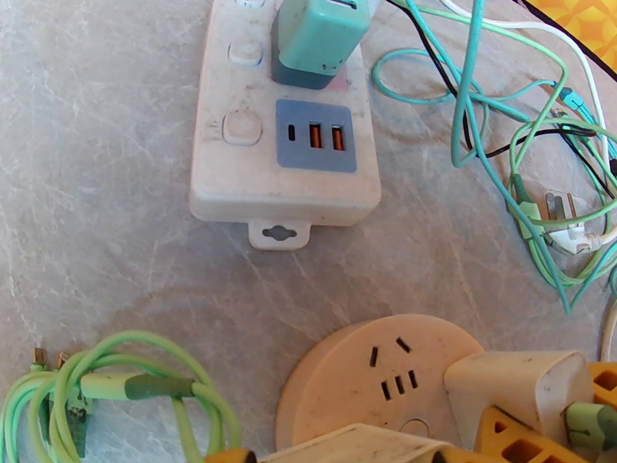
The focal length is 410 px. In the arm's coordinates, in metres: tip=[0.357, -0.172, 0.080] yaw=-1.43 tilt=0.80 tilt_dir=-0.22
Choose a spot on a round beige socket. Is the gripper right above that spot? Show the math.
Round beige socket: at (379, 371)
Going straight down, the gripper lands at: (251, 411)
Offset right in the image ≈ 0.044 m
Offset up in the image ≈ 0.017 m
Image right, in the arm's axes = (cos(yaw), sin(yaw)) = (cos(-1.43), sin(-1.43)) = (0.140, -0.990)
Image up, in the arm's axes = (-sin(yaw), cos(yaw)) = (0.990, 0.140)
Move = offset right * image right + offset up * image up = 0.044 * (0.140, -0.990) + 0.017 * (0.990, 0.140) = (0.023, -0.041) m
Target = tip + move = (0.357, -0.172) + (0.023, -0.041) = (0.380, -0.213) m
Length of the move = sqrt(0.023^2 + (-0.041)^2) = 0.047 m
Lined up (within 0.02 m)? 0.047 >= 0.02, so no
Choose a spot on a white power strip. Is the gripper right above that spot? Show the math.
White power strip: at (240, 141)
Going straight down, the gripper lands at: (251, 411)
Offset right in the image ≈ -0.013 m
Offset up in the image ≈ 0.103 m
Image right, in the arm's axes = (cos(yaw), sin(yaw)) = (cos(-1.43), sin(-1.43)) = (0.140, -0.990)
Image up, in the arm's axes = (-sin(yaw), cos(yaw)) = (0.990, 0.140)
Move = offset right * image right + offset up * image up = -0.013 * (0.140, -0.990) + 0.103 * (0.990, 0.140) = (0.100, 0.027) m
Target = tip + move = (0.357, -0.172) + (0.100, 0.027) = (0.457, -0.145) m
Length of the move = sqrt(0.100^2 + 0.027^2) = 0.104 m
Lined up (within 0.02 m)? 0.104 >= 0.02, so no
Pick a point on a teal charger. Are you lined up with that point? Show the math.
Teal charger: at (322, 19)
Going straight down, the gripper lands at: (251, 411)
Offset right in the image ≈ 0.004 m
Offset up in the image ≈ 0.134 m
Image right, in the arm's axes = (cos(yaw), sin(yaw)) = (cos(-1.43), sin(-1.43)) = (0.140, -0.990)
Image up, in the arm's axes = (-sin(yaw), cos(yaw)) = (0.990, 0.140)
Move = offset right * image right + offset up * image up = 0.004 * (0.140, -0.990) + 0.134 * (0.990, 0.140) = (0.133, 0.015) m
Target = tip + move = (0.357, -0.172) + (0.133, 0.015) = (0.490, -0.157) m
Length of the move = sqrt(0.133^2 + 0.015^2) = 0.134 m
Lined up (within 0.02 m)? 0.134 >= 0.02, so no
